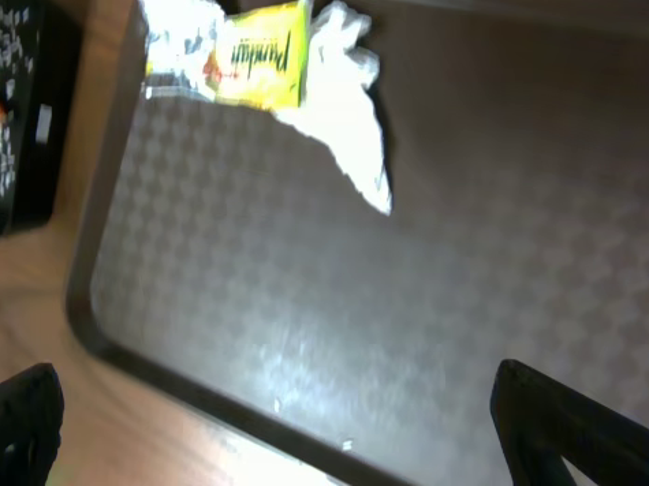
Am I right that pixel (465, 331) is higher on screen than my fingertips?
yes
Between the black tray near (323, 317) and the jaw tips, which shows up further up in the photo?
the black tray near (323, 317)
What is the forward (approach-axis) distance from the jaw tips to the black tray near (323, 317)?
159 mm
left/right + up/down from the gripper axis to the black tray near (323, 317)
right: 34 mm, down: 88 mm
